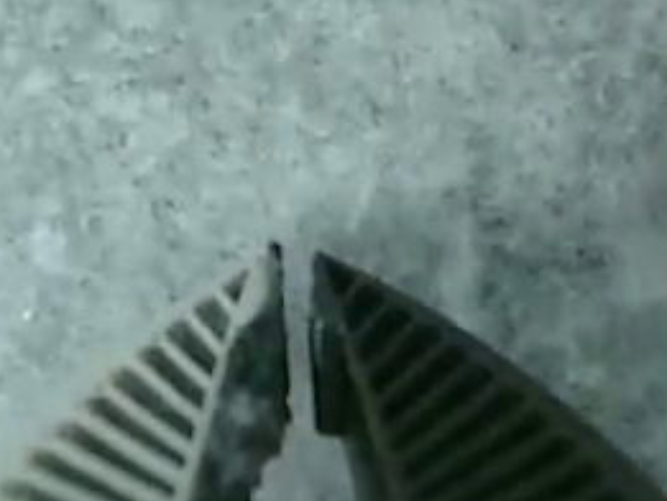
**Question:** Tell me how far it is between the spot at <371, 167> and the spot at <369, 310>.
Options: 89 mm | 35 mm | 22 mm | 56 mm
**Answer:** 22 mm

**Question:** Using depth, how far is the spot at <440, 70> from the spot at <438, 405>?
Options: 45 mm | 91 mm | 22 mm | 11 mm
**Answer:** 45 mm

**Question:** Estimate the camera's range to the spot at <438, 405>.
Options: 349 mm | 105 mm | 191 mm | 57 mm
**Answer:** 105 mm

**Question:** How far does the camera sit from the spot at <369, 310>?
Options: 119 mm | 58 mm
**Answer:** 119 mm

**Question:** Tell me the distance from the viewpoint to the spot at <223, 356>.
Options: 184 mm | 108 mm
**Answer:** 108 mm

**Question:** Need depth of the spot at <42, 341> from the camera.
Options: 137 mm | 64 mm | 295 mm
**Answer:** 137 mm

**Question:** How far does the spot at <371, 167> lie from the point of view of this shot?
Options: 260 mm | 134 mm | 69 mm
**Answer:** 134 mm

